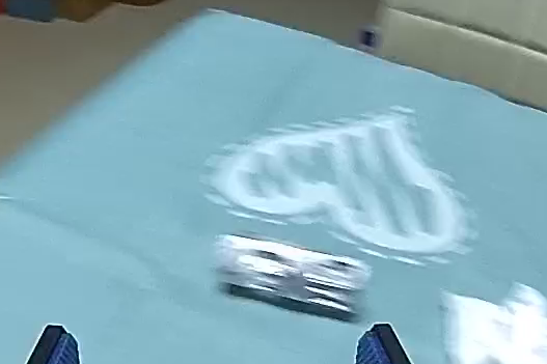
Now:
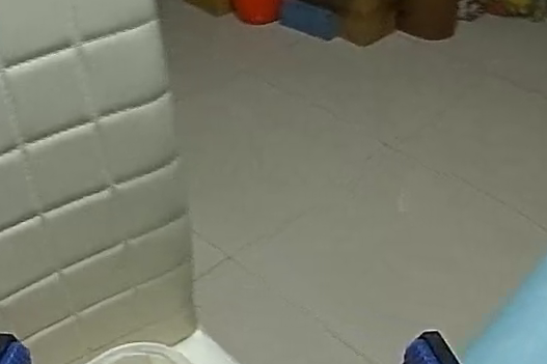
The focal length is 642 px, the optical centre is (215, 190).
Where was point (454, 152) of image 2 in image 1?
hidden
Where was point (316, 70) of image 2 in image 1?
[37, 50]
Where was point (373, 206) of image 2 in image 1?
hidden
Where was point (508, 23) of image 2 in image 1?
out of view
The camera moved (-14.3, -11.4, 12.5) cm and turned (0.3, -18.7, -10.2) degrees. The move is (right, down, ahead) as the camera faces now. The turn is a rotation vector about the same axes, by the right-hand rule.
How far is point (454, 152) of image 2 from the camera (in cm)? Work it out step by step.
Match in image 1: hidden, so can't triangulate
Estimated depth ≈ 166.5 cm
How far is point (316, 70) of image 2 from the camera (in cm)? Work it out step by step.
Match in image 1: (37, 50)
Lens distortion: too large to triangulate
Estimated depth ≈ 203.2 cm
